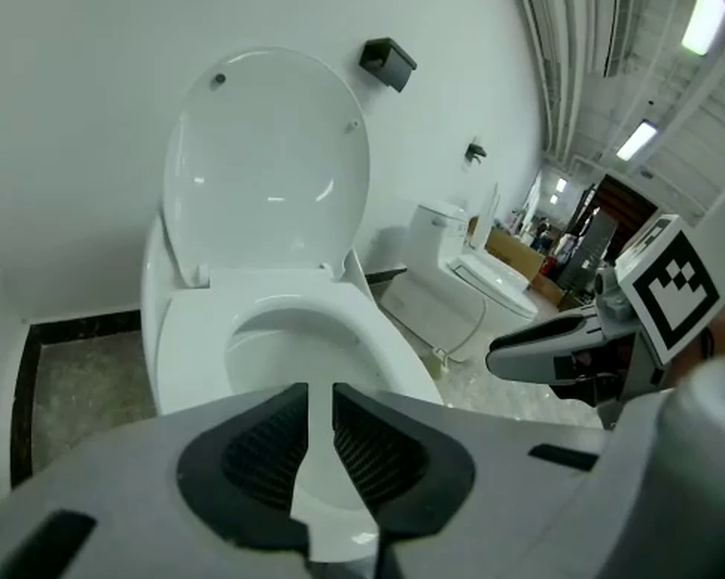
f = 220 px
Prompt: Camera distance of the seat @ (x=366, y=329)? Answer in a sentence.
Response: The seat @ (x=366, y=329) is at a depth of 409 millimetres.

Prompt: Check whether the distance from the camera to the point at (x=285, y=219) exceeds 160 millimetres. Yes or no?
Response: Yes

Prompt: What's the camera depth reading for the point at (x=170, y=286)? Answer in a sentence.
Response: The z-distance from the camera to the point at (x=170, y=286) is 259 millimetres.

Prompt: Which is at a greater distance from the camera, the point at (x=253, y=347) or the point at (x=430, y=362)? Answer in a sentence.
Response: Checking the point at (x=253, y=347) against the point at (x=430, y=362), the farther from the camera turns out to be the point at (x=430, y=362).

Prompt: How far do you reckon the point at (x=430, y=362) is from the seat @ (x=366, y=329)? Answer in a sentence.
Response: The segment joining the point at (x=430, y=362) and the seat @ (x=366, y=329) has a length of 700 millimetres.

Prompt: in the picture how much farther away the point at (x=520, y=363) is than the point at (x=384, y=432)
Answer in a sentence.
Response: Relative to the point at (x=384, y=432), the point at (x=520, y=363) is further back by 93 millimetres.

